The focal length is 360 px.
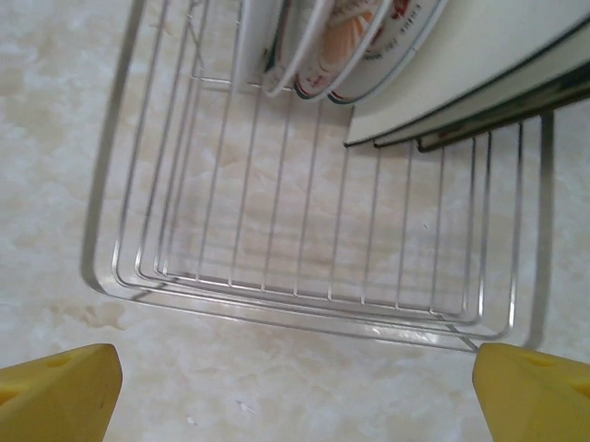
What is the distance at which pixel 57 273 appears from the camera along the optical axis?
357 millimetres

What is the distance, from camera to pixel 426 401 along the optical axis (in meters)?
0.33

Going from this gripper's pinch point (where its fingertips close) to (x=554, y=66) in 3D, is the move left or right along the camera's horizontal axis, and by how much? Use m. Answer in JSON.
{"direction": "right", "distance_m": 0.130}

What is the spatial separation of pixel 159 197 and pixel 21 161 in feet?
0.51

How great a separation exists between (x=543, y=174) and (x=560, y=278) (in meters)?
0.10

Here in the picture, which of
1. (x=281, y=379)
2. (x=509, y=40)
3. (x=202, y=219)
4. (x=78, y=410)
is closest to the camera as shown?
(x=78, y=410)

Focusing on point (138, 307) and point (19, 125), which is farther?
point (19, 125)

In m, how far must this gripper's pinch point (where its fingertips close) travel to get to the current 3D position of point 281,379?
0.27

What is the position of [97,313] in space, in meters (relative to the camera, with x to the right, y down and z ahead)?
(-0.192, 0.086, 0.350)

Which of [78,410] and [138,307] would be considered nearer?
[78,410]

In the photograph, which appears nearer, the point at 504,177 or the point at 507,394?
the point at 507,394

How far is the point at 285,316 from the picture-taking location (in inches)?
13.54

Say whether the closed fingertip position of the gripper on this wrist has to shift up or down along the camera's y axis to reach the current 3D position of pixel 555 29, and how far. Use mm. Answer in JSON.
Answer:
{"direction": "up", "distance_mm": 128}

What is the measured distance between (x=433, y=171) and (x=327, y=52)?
6.03 inches

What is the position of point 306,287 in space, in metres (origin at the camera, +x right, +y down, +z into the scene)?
(0.011, 0.060, 0.347)

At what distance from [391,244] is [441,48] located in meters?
0.17

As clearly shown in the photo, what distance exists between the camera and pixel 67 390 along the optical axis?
73 mm

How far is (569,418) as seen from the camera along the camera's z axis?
0.06m

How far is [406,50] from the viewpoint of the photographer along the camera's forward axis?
0.791 feet

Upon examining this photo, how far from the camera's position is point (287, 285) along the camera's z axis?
0.35 metres

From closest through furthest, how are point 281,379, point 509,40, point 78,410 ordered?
point 78,410 → point 509,40 → point 281,379

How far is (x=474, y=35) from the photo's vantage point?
0.22 metres

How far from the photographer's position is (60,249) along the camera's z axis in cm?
36.1

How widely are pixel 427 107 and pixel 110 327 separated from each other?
1.112 ft

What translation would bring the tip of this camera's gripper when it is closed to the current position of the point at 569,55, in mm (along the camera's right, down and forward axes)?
(130, -116, 78)

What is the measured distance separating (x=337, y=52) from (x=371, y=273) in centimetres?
19.9

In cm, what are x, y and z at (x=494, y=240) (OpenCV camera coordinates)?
(19.2, 1.5, 34.7)
